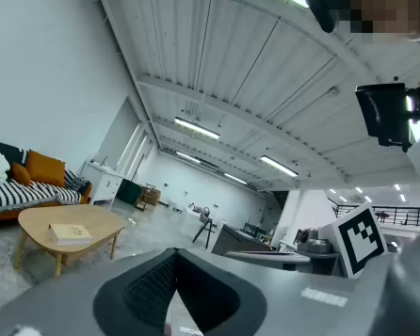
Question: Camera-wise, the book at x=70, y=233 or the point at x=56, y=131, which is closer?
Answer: the book at x=70, y=233

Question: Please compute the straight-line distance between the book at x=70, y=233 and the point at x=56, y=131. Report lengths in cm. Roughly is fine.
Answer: 165 cm

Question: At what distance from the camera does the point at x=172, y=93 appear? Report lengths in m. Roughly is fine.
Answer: 2.54 m

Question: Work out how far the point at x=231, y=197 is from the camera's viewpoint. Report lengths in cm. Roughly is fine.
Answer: 524 cm

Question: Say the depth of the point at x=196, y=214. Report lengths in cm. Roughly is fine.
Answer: 353 cm

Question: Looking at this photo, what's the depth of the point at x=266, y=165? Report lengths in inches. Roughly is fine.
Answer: 183 in

